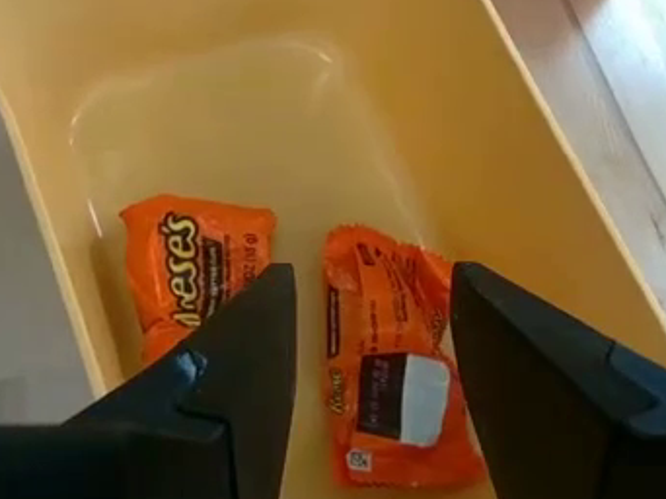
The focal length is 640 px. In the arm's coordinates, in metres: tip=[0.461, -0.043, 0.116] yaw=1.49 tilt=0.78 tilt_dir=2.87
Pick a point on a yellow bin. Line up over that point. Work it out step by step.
Yellow bin: at (279, 69)
Where the gripper would land: (297, 378)
Gap right in the image ≈ -0.011 m
Gap up in the image ≈ 0.118 m
Image right, in the arm's axes = (cos(yaw), sin(yaw)) = (cos(1.49), sin(1.49)) = (0.081, 0.997)
Image up, in the arm's axes = (-sin(yaw), cos(yaw)) = (-0.997, 0.081)
Move = gap right × image right + gap up × image up = -0.011 × (0.081, 0.997) + 0.118 × (-0.997, 0.081) = (-0.119, -0.001) m
New position = tip + move = (0.461, -0.043) + (-0.119, -0.001) = (0.342, -0.044) m
Length of the move = √((-0.119)² + (-0.001)²) = 0.119 m
Lined up before moving (within 0.02 m)? 0.119 ≥ 0.02, so no
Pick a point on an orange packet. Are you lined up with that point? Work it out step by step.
Orange packet: at (396, 404)
Where the gripper would land: (297, 378)
Gap right in the image ≈ 0.031 m
Gap up in the image ≈ -0.009 m
Image right, in the arm's axes = (cos(yaw), sin(yaw)) = (cos(1.49), sin(1.49)) = (0.081, 0.997)
Image up, in the arm's axes = (-sin(yaw), cos(yaw)) = (-0.997, 0.081)
Move = gap right × image right + gap up × image up = 0.031 × (0.081, 0.997) + (-0.009) × (-0.997, 0.081) = (0.011, 0.030) m
New position = tip + move = (0.461, -0.043) + (0.011, 0.030) = (0.472, -0.013) m
Length of the move = √(0.011² + 0.030²) = 0.032 m
Lined up (within 0.02 m)? 0.032 ≥ 0.02, so no
